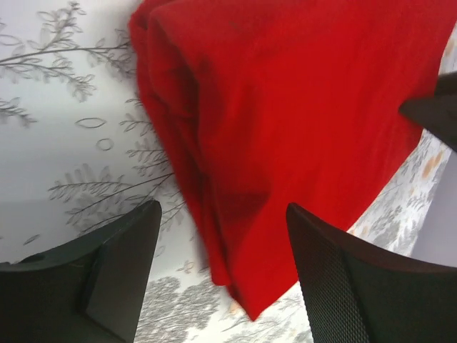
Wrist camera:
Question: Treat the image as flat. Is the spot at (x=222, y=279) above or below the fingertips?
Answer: In the image, the spot at (x=222, y=279) is below the fingertips.

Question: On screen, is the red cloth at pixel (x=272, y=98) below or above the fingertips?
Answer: In the picture, the red cloth at pixel (x=272, y=98) is above the fingertips.

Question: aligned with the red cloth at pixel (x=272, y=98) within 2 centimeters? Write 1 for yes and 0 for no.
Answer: 0

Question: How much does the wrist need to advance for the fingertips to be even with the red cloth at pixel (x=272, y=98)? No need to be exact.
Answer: Projected onto the approach axis, the distance from the fingertips to the red cloth at pixel (x=272, y=98) comes to 0.04 meters.

